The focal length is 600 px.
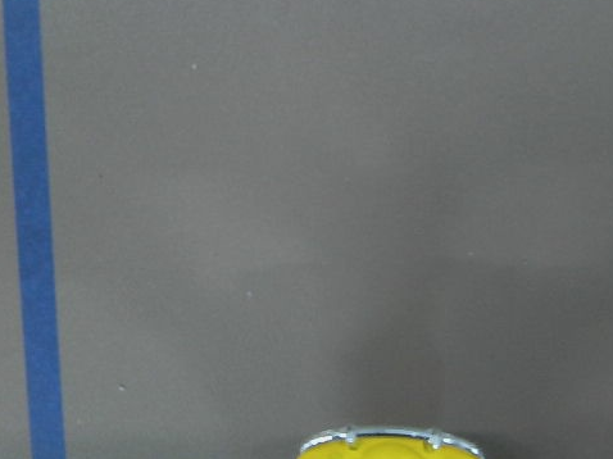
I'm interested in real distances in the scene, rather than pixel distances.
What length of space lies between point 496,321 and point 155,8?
0.427ft

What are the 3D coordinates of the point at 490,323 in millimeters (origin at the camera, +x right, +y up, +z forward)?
(52, -27, 166)

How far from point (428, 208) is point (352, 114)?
0.034 m

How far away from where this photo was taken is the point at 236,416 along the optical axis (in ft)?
0.573

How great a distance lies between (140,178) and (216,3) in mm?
54

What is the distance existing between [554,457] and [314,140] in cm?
11.3

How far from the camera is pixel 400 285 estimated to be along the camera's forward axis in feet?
0.550

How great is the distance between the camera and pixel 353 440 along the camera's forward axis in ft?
0.461

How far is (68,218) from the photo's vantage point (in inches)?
6.86

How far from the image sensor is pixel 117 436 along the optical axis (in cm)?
17.8

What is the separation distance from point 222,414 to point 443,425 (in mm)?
63

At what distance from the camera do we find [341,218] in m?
0.168

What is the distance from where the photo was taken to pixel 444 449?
13.8 cm

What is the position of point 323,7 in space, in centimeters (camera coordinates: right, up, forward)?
(0.5, 6.2, 16.3)

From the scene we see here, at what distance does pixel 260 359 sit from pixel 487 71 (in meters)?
0.103

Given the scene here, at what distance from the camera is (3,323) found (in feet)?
0.585

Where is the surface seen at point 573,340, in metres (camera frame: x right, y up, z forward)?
(0.075, -0.031, 0.165)

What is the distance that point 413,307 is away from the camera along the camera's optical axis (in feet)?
0.550
